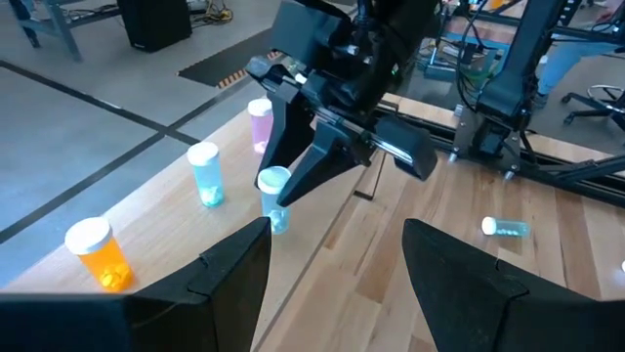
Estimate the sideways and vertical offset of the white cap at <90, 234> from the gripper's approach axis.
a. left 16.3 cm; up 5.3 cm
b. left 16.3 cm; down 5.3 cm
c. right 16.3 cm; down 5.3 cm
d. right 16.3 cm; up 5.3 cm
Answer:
b
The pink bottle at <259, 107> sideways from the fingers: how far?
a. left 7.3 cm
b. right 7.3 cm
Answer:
a
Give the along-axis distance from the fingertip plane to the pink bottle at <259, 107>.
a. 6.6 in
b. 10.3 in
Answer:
b
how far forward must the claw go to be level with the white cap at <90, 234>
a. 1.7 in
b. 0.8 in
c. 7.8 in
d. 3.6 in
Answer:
d
